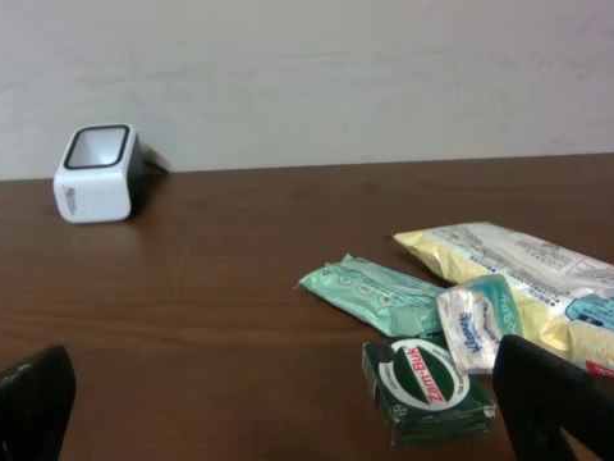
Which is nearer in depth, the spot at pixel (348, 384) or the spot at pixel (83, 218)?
the spot at pixel (348, 384)
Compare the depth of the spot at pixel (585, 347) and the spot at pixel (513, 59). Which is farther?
the spot at pixel (513, 59)
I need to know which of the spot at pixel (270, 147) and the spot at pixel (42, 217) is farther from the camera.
the spot at pixel (270, 147)
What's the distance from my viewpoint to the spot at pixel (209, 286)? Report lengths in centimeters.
38.4 centimeters
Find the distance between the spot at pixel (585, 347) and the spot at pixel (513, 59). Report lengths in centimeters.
41.2 centimeters
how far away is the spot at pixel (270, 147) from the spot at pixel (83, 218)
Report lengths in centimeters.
26.8 centimeters
